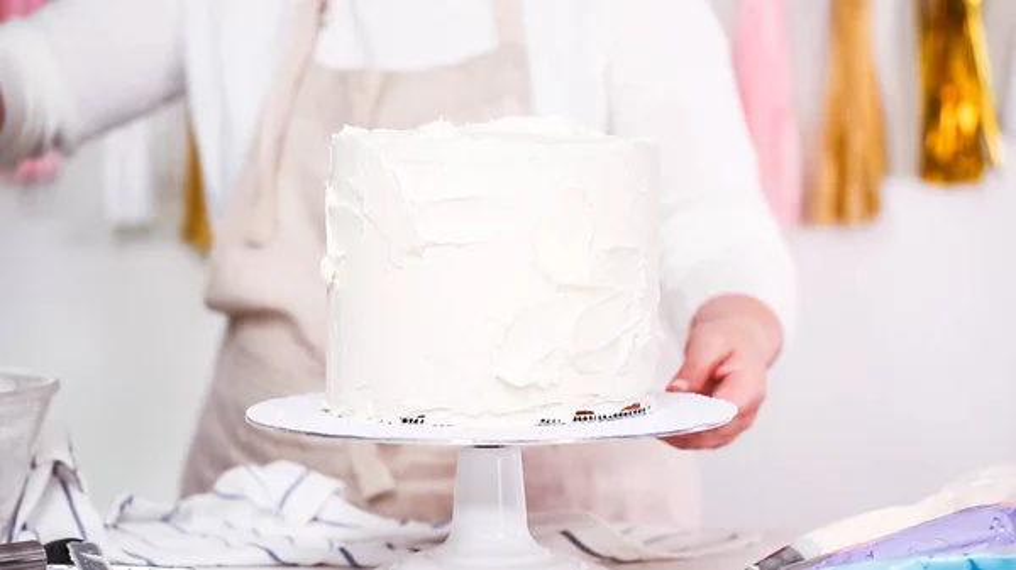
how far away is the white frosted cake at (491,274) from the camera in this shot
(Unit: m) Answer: about 1.34 m
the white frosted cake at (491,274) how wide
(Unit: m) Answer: about 0.20 m
